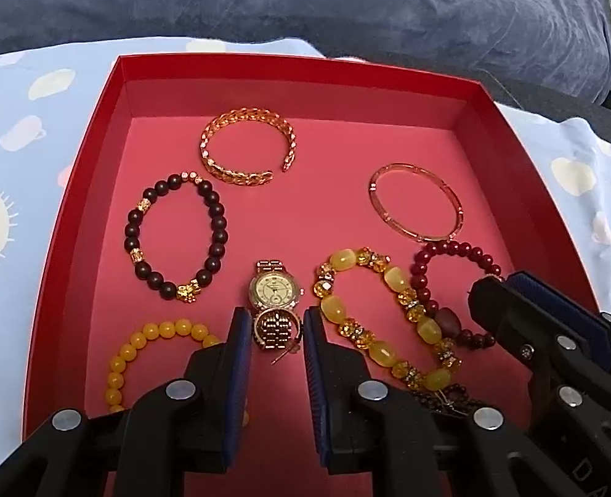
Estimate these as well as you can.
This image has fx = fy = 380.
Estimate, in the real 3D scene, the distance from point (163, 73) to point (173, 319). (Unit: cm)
14.1 cm.
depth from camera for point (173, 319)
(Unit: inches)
6.4 in.
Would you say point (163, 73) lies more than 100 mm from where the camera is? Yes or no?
Yes.
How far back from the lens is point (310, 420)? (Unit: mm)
151 mm.
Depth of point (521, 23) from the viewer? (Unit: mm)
682 mm.
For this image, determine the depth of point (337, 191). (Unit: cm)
21.7 cm.
